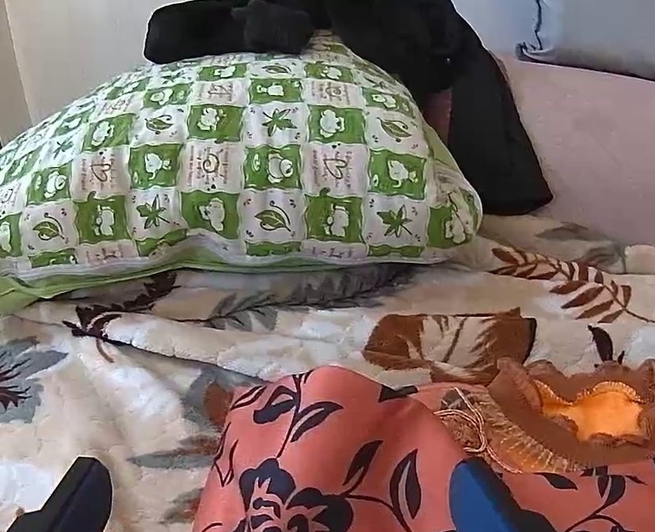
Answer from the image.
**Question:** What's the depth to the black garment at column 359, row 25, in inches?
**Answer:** 19 in.

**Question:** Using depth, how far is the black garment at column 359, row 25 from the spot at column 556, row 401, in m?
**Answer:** 0.42 m.

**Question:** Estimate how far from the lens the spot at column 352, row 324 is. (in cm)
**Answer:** 37 cm.

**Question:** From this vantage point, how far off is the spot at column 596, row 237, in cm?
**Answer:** 46 cm.

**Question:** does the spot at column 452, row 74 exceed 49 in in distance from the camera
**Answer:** No.

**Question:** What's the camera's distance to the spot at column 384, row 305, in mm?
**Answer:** 403 mm.

